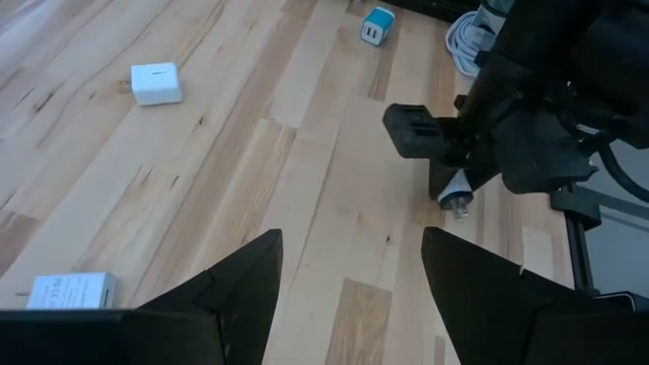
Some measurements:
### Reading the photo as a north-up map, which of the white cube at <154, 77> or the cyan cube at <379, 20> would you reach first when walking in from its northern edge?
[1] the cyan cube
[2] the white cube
[1]

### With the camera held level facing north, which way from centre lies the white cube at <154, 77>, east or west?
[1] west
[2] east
[1]

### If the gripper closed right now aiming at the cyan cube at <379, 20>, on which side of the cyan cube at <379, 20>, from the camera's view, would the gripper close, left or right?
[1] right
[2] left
[2]

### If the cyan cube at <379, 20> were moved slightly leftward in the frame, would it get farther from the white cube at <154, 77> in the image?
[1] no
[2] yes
[1]

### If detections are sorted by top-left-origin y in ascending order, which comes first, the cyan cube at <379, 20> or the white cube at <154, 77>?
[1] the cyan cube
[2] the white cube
[1]

